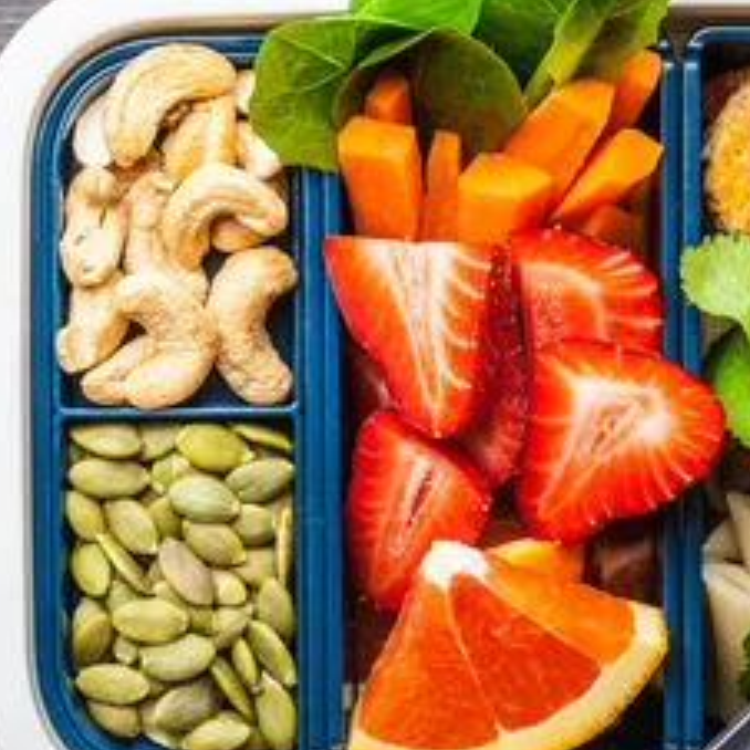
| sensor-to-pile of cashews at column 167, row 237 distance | 490 millimeters. |
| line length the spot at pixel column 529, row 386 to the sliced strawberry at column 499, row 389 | 5 millimeters. |
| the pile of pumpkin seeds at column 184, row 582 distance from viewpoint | 498 millimeters. |
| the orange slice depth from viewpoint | 479 millimeters. |
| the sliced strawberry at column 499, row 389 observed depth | 490 millimeters. |
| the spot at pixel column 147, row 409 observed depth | 491 millimeters. |
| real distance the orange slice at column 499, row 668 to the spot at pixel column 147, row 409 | 76 millimeters. |
